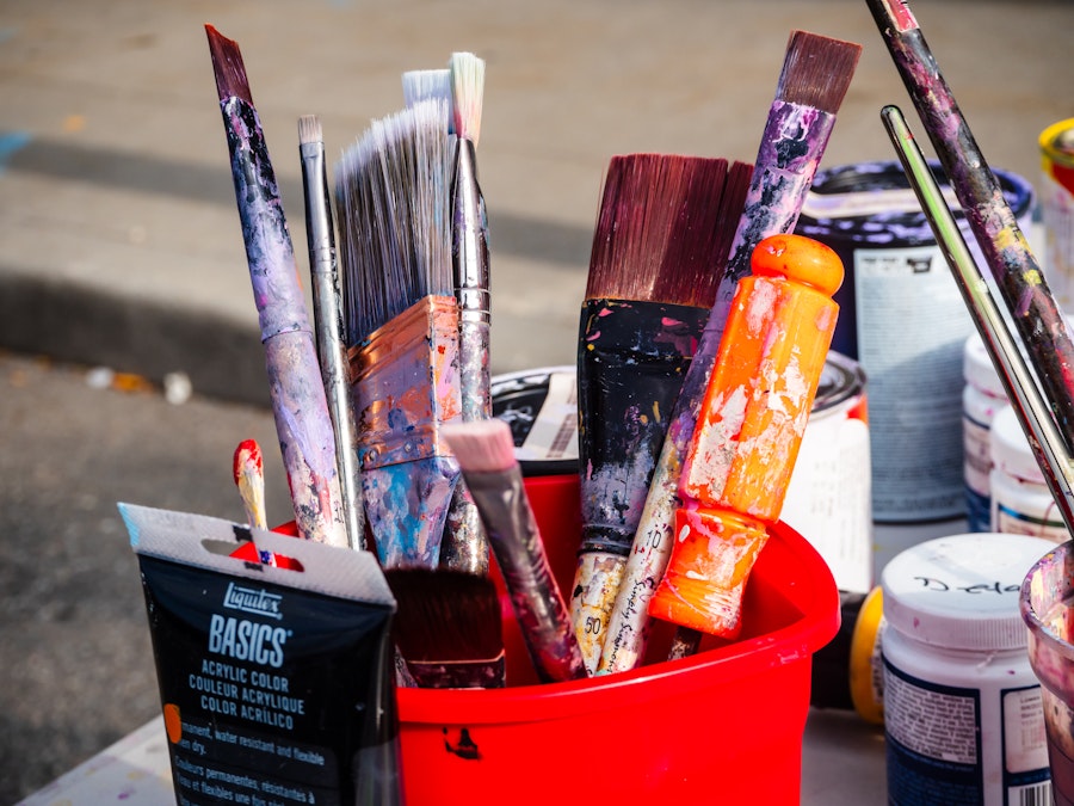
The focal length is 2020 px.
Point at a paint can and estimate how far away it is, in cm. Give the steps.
Pixel: (903, 330)
Opposite edges: (878, 165), (929, 520)
Size in the image = √((929 - 878)² + (520 - 165)²) = 359 px
Physical size ≈ 16.1 cm
Distance = focal length × physical size / size in the image = 2020 × 16.1 / 359 = 90.6 cm
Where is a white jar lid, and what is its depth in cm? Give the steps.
Pixel: (962, 590)
Opposite edges: (884, 608), (1054, 547)
Size in the image = √((1054 - 884)² + (608 - 547)²) = 181 px
Physical size ≈ 6.3 cm
Distance = focal length × physical size / size in the image = 2020 × 6.3 / 181 = 70.3 cm
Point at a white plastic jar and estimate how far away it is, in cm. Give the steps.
Pixel: (979, 429)
Opposite edges: (979, 333), (979, 529)
Size in the image = 529 - 333 = 196 px
Physical size ≈ 8.4 cm
Distance = focal length × physical size / size in the image = 2020 × 8.4 / 196 = 86.6 cm
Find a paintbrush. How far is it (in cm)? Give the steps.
Pixel: (755, 222)
Opposite edges: (603, 671), (822, 36)
Size in the image = √((822 - 603)² + (671 - 36)²) = 672 px
Physical size ≈ 22.1 cm
Distance = focal length × physical size / size in the image = 2020 × 22.1 / 672 = 66.4 cm
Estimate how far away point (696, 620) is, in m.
0.639
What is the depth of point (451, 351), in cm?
68.2
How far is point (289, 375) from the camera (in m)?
0.669
